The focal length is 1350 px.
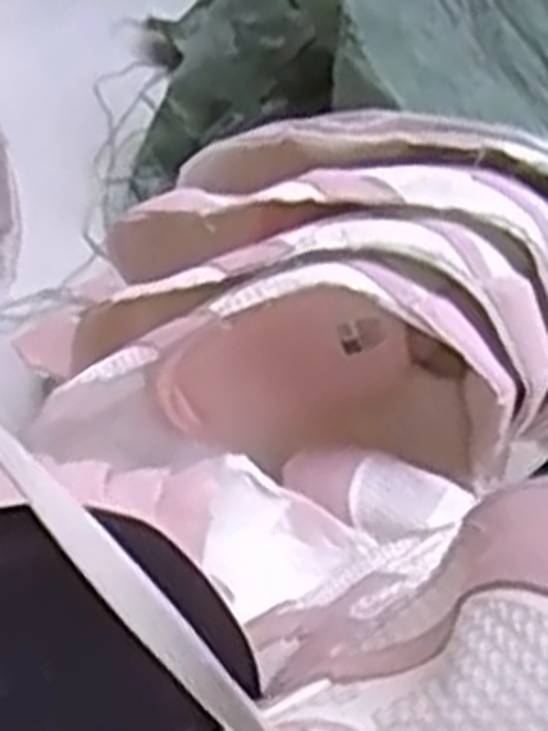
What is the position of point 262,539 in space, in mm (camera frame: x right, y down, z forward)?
(-6, 86, 668)

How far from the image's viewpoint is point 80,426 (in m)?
0.689

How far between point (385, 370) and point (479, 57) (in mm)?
256

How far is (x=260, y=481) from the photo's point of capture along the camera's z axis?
0.661 meters

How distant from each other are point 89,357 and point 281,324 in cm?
9.7

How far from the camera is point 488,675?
11.44 inches

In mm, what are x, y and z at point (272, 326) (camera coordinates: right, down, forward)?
(-1, -19, 679)

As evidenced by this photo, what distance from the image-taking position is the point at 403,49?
82.5 centimetres

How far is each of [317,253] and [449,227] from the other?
59 millimetres

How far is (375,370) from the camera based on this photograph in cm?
69.3

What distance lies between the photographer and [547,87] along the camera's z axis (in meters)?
0.860

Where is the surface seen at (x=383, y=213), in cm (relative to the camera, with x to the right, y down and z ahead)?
(4.9, -6.8, 62.8)

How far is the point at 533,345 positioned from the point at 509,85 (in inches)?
10.81

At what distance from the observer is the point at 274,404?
696 millimetres

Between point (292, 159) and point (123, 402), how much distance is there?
0.148 meters

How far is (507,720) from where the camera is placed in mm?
287

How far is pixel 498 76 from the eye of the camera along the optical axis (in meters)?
0.864

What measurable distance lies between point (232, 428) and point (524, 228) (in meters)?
0.177
